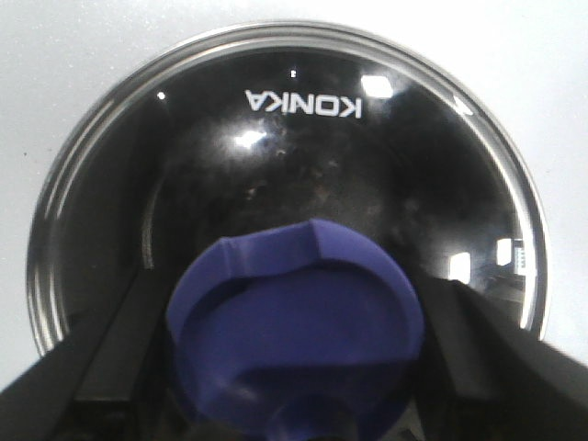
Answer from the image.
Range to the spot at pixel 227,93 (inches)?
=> 5.8 inches.
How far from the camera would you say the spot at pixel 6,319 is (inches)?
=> 9.3 inches.
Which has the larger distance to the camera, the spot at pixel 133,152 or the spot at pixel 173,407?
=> The spot at pixel 133,152.
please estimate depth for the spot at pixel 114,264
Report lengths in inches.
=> 6.0 inches.
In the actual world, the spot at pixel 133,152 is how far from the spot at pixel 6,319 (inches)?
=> 6.0 inches.
